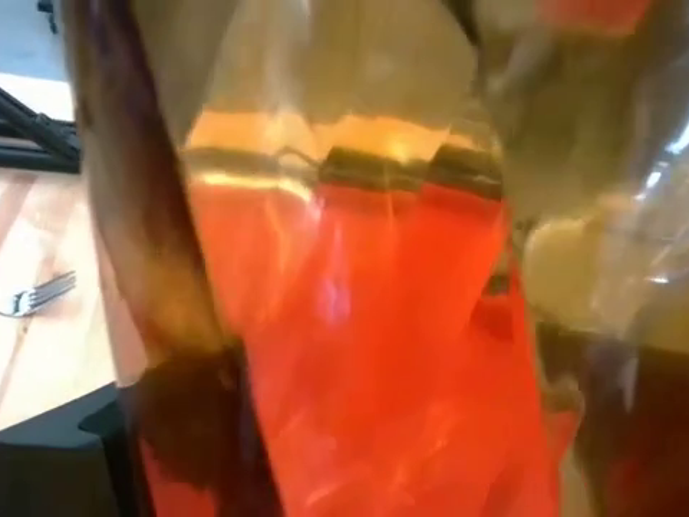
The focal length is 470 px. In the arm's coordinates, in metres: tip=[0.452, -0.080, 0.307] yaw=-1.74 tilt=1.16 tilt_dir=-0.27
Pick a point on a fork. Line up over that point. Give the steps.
Fork: at (25, 302)
Where the gripper would land: below the image
Gap right in the image ≈ -0.264 m
Gap up in the image ≈ 0.203 m
Image right, in the arm's axes = (cos(yaw), sin(yaw)) = (cos(-1.74), sin(-1.74)) = (-0.168, -0.986)
Image up, in the arm's axes = (-sin(yaw), cos(yaw)) = (0.986, -0.168)
Move = gap right * image right + gap up * image up = -0.264 * (-0.168, -0.986) + 0.203 * (0.986, -0.168) = (0.245, 0.226) m
Goal = tip + move = (0.452, -0.080) + (0.245, 0.226) = (0.697, 0.146) m
Distance to move = sqrt(0.245^2 + 0.226^2) = 0.333 m
Lined up before the move (within 0.02 m)? 0.333 >= 0.02, so no
